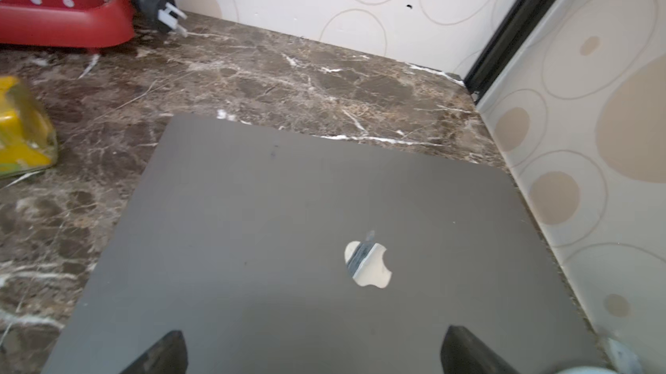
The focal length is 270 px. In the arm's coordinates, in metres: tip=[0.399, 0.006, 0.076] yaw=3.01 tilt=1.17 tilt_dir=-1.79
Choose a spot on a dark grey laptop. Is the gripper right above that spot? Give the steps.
Dark grey laptop: at (314, 351)
Going straight down, the gripper lands at: (296, 367)
Error right in the picture ≈ 0.009 m
Error up in the picture ≈ 0.007 m
Picture right, in the arm's axes = (cos(yaw), sin(yaw)) = (cos(3.01), sin(3.01)) = (-0.991, 0.131)
Picture up, in the arm's axes = (-sin(yaw), cos(yaw)) = (-0.131, -0.991)
Move = error right * picture right + error up * picture up = 0.009 * (-0.991, 0.131) + 0.007 * (-0.131, -0.991) = (-0.010, -0.006) m
New position = tip + move = (0.399, 0.006) + (-0.010, -0.006) = (0.389, 0.000) m
Length of the move = sqrt((-0.010)^2 + (-0.006)^2) = 0.012 m
Lined up (within 0.02 m)? 0.012 < 0.02, so yes
